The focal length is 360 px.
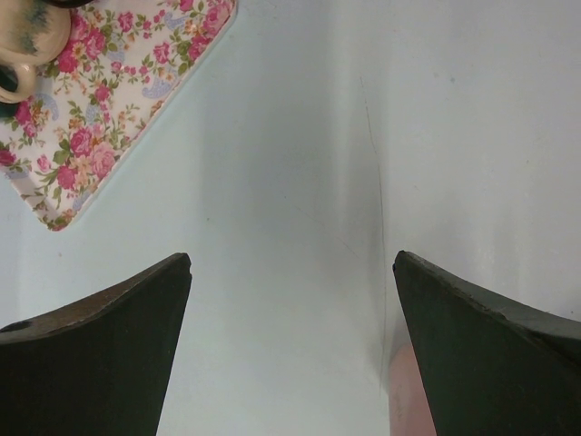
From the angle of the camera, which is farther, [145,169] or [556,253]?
[145,169]

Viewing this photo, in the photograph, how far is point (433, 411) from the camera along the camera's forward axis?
0.363 feet

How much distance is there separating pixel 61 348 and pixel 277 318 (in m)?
0.252

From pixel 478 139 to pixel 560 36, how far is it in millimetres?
87

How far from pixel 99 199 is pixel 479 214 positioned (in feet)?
1.150

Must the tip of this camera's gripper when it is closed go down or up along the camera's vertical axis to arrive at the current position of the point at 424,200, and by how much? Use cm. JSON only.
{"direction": "up", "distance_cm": 3.2}

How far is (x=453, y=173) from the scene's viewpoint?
0.883ft

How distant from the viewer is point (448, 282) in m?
0.105

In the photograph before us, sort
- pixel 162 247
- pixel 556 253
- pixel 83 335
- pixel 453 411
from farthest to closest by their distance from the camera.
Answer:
1. pixel 162 247
2. pixel 556 253
3. pixel 453 411
4. pixel 83 335

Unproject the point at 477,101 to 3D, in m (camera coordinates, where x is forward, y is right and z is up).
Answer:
(0.263, 0.137, 0.089)

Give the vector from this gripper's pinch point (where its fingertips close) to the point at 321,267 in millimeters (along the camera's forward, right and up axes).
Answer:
(149, 24, -23)

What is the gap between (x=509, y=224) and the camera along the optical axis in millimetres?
260

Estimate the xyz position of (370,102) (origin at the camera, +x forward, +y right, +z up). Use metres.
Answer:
(0.285, 0.061, 0.095)

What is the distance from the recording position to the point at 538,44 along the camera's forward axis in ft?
0.826

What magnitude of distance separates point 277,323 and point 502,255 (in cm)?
18.8

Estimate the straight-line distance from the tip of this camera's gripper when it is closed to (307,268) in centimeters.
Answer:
15.5

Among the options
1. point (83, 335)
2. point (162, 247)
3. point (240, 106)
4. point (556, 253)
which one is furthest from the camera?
point (162, 247)

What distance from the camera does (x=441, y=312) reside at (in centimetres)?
10.3

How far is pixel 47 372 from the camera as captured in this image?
0.064 meters

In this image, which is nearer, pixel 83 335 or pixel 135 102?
pixel 83 335

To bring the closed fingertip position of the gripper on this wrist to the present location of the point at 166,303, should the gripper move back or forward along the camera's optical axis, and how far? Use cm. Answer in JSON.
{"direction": "back", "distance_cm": 2.8}

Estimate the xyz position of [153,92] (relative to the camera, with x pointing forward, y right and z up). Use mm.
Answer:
(336, -134, 122)

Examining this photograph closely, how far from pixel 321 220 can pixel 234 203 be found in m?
0.081

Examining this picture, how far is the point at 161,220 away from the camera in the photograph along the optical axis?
0.339 metres

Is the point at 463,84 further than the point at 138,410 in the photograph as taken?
Yes

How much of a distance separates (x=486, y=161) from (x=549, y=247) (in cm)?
7.6

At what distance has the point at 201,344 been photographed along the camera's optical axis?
33.1 centimetres
